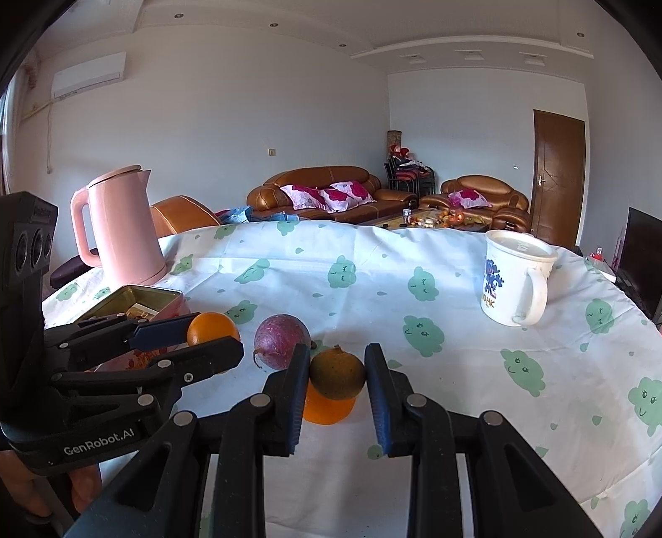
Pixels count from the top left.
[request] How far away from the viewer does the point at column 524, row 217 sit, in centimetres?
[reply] Approximately 249.7cm
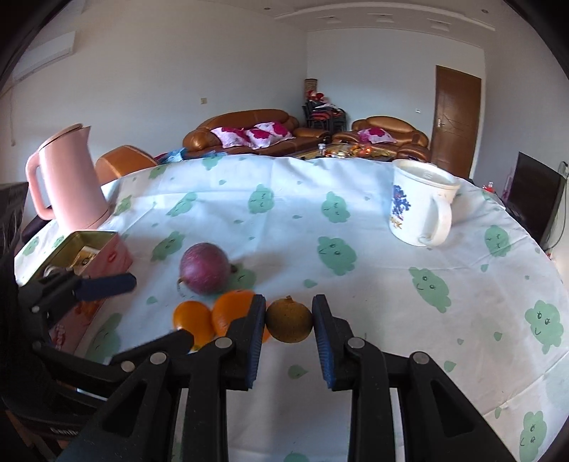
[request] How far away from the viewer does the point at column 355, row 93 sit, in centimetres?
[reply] Approximately 326.2cm
